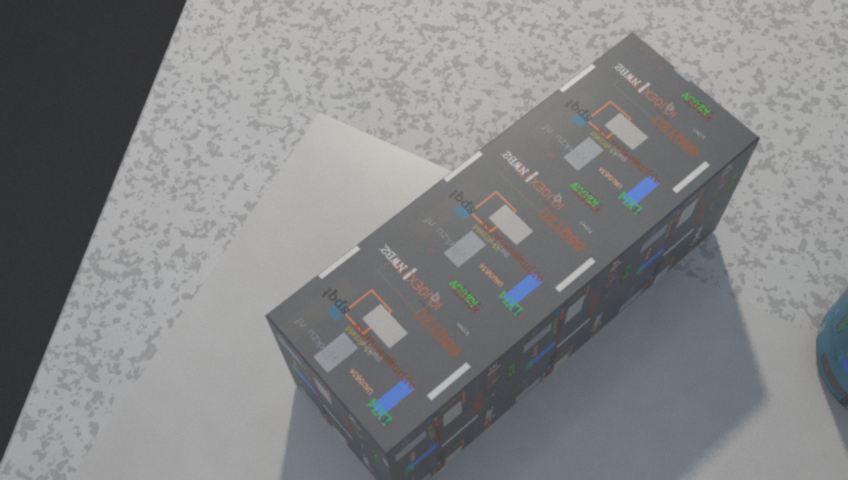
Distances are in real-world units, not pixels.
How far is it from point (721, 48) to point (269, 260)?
251 mm

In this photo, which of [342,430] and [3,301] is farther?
[3,301]

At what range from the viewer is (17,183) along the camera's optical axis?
4.151 feet

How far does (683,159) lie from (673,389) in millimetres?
105

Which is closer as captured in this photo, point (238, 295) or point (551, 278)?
point (551, 278)

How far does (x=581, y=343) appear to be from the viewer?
45.1 centimetres

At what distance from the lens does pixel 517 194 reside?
39.9 cm

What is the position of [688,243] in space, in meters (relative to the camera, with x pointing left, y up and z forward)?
(-0.117, -0.002, 0.458)

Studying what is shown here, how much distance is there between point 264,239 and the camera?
485mm

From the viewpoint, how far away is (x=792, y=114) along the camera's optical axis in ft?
1.666

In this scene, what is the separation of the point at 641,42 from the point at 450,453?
0.612 feet

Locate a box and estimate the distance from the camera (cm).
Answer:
(512,261), 38.7 cm

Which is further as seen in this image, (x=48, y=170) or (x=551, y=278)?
(x=48, y=170)

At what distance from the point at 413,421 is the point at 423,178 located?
0.165 m

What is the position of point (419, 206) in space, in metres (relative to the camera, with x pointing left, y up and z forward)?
(0.002, 0.013, 0.398)

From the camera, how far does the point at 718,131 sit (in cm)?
40.9

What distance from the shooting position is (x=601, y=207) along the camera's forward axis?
1.297 ft

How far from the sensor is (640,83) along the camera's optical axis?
420mm
